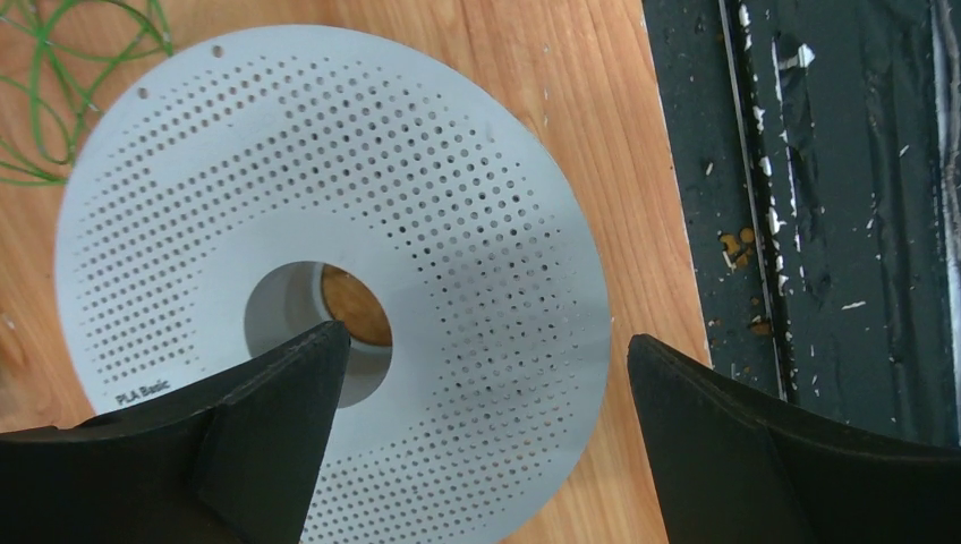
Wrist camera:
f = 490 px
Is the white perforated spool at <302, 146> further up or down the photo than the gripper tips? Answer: In the photo, the white perforated spool at <302, 146> appears further up.
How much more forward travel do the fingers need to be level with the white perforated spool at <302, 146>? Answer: 4.6 cm more.
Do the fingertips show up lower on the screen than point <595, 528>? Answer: No.
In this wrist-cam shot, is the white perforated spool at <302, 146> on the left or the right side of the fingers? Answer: Left.
